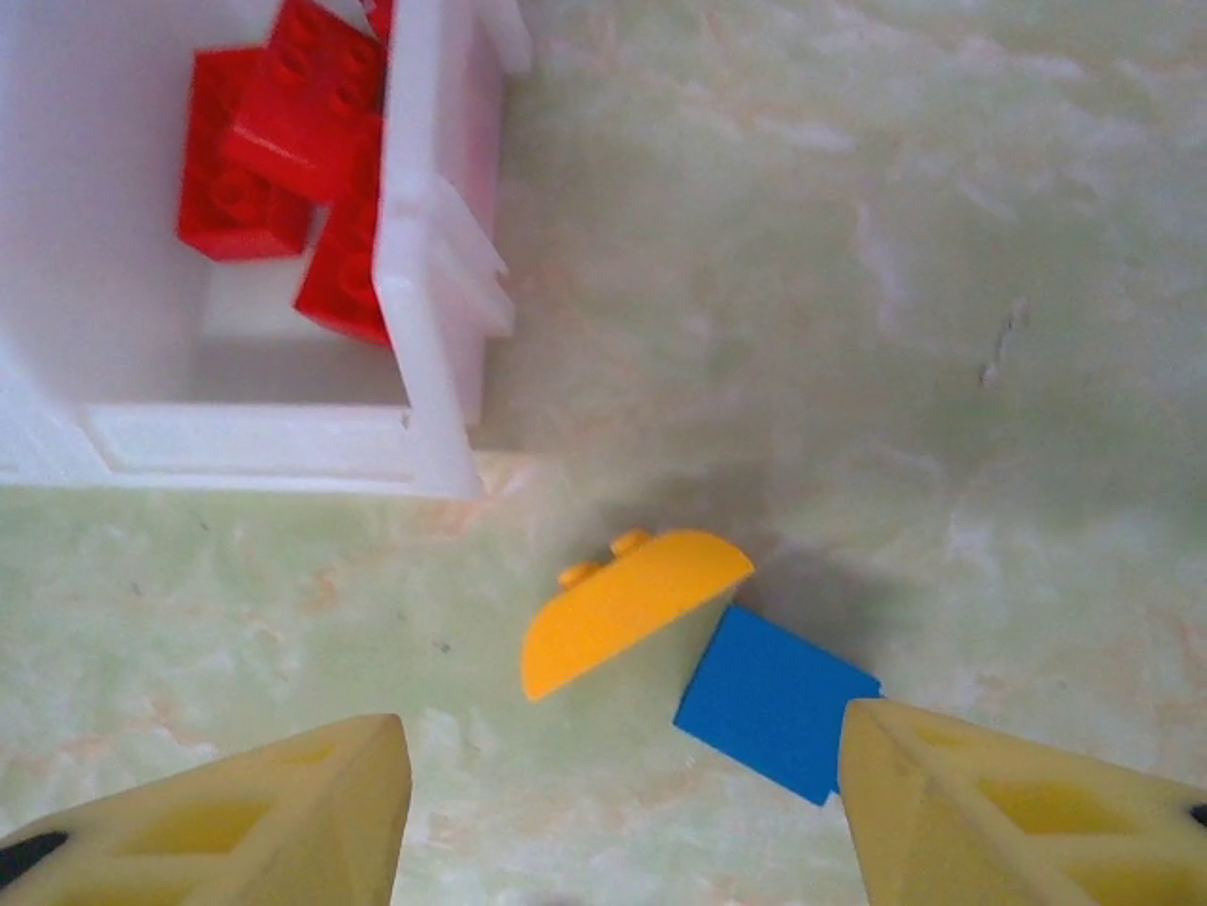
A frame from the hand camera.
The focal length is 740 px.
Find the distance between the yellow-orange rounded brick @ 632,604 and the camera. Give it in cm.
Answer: around 17.8 centimeters
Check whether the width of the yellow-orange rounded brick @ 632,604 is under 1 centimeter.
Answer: no
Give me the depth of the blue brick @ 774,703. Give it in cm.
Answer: around 17.0 centimeters
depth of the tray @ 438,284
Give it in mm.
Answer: around 164 millimeters
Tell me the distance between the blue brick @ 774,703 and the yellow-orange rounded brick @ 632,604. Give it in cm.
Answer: around 4.0 centimeters
